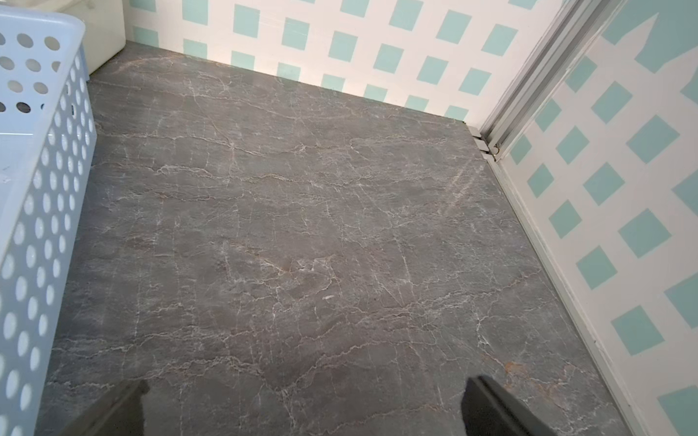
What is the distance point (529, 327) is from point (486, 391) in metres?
0.211

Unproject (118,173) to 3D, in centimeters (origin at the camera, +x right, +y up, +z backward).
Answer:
(-17.8, 3.2, -23.0)

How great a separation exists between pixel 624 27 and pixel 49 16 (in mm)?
506

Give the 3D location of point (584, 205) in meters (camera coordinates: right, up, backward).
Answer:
(0.240, 0.012, -0.383)

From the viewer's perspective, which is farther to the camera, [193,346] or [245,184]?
[245,184]

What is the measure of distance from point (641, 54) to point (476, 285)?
272mm

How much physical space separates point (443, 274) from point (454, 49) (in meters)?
0.295

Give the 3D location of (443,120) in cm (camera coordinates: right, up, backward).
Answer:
(12.7, 12.7, -48.5)

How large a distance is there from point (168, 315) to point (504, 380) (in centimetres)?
21.7

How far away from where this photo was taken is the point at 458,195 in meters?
0.366

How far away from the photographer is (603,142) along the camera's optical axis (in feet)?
1.237

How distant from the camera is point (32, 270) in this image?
0.119 m

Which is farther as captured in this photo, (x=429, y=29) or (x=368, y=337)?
(x=429, y=29)

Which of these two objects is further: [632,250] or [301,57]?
[301,57]

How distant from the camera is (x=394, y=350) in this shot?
0.706 feet

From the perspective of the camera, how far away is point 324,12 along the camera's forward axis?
0.388 meters

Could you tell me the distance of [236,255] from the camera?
219 millimetres

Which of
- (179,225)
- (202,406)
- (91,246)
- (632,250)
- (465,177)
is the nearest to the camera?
(202,406)

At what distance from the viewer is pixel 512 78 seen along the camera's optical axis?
47.7 centimetres

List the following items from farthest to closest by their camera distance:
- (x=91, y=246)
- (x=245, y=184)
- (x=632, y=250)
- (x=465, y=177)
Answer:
(x=465, y=177) → (x=632, y=250) → (x=245, y=184) → (x=91, y=246)

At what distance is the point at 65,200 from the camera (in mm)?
160

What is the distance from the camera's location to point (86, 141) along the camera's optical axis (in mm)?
205

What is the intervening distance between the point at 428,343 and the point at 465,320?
41 millimetres
